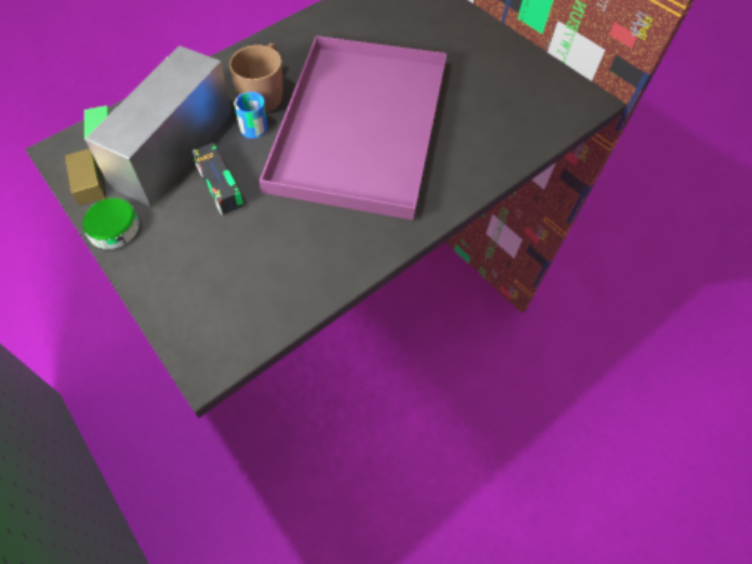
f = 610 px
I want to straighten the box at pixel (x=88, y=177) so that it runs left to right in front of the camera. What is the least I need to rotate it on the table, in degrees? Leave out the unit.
67
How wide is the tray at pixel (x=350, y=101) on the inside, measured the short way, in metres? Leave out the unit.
0.258
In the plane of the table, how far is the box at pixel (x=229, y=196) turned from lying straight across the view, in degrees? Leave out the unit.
61
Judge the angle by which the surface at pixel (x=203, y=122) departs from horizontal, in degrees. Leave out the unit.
90
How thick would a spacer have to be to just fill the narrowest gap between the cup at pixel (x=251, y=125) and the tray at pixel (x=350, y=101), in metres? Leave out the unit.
0.033
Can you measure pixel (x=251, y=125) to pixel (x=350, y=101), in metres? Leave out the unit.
0.203
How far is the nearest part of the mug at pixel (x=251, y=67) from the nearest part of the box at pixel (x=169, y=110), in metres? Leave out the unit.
0.018
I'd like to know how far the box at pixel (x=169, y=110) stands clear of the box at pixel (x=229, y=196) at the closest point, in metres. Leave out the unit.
0.016
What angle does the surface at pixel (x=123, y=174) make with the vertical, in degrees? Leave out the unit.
0
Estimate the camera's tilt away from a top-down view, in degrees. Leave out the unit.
29
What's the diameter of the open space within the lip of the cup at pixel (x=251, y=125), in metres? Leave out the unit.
0.048
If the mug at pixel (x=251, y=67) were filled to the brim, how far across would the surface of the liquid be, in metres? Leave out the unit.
0.088
